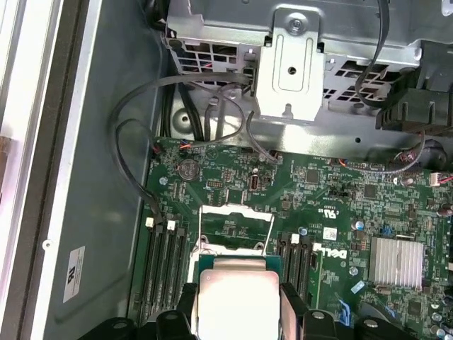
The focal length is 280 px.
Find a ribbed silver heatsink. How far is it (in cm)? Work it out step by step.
Location: (397, 258)
Edge pixels: (394, 285), (398, 240)
Span in pixels = √((398 - 394)² + (285 - 240)²) = 45 px
Actual span ≈ 4.1 cm
Distance = focal length × actual span / span in pixels = 280 × 4.1 / 45 = 25.5 cm
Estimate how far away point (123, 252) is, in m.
0.246
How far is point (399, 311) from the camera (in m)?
0.265
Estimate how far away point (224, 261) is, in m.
0.151
